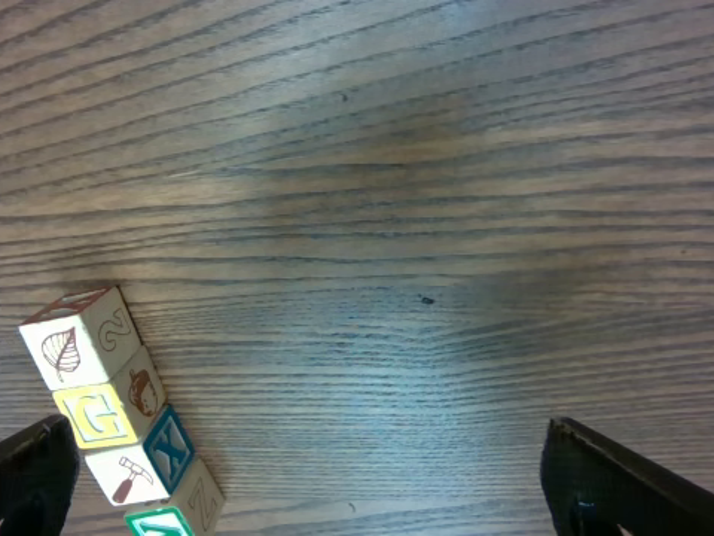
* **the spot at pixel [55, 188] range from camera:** 185 mm
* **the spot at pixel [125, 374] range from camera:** 190 mm
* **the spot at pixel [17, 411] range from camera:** 230 mm
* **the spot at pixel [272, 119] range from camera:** 171 mm
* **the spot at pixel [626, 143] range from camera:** 167 mm
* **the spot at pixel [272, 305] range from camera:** 198 mm
